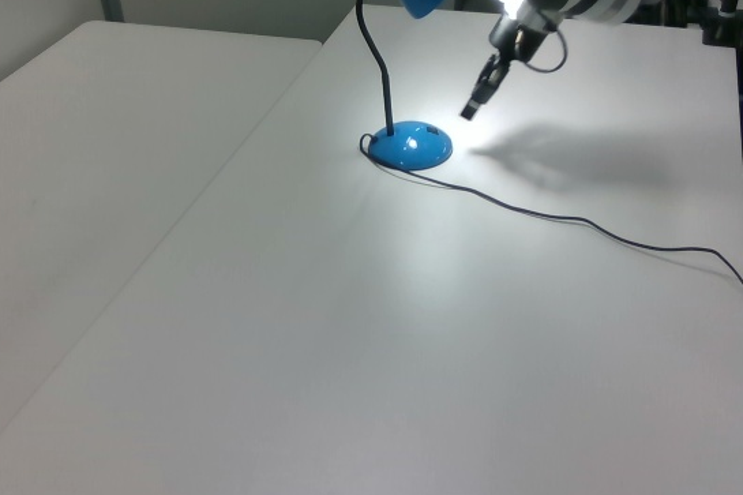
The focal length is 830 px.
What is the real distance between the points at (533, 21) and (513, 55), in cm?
6.0
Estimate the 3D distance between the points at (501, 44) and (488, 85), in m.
0.062
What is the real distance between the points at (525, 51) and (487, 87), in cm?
7.6
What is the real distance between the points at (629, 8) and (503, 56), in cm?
19.4
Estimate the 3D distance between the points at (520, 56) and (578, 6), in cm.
16.7
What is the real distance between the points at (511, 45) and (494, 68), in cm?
4.2
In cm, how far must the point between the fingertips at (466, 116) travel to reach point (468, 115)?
1.5
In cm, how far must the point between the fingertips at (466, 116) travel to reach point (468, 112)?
1.8
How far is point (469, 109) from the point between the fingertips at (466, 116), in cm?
2.2
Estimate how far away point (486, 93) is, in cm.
127.0
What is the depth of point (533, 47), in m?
1.238
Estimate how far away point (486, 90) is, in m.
1.266
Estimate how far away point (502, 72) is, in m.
1.253
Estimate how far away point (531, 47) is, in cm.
123.5
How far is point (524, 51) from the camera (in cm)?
123.7
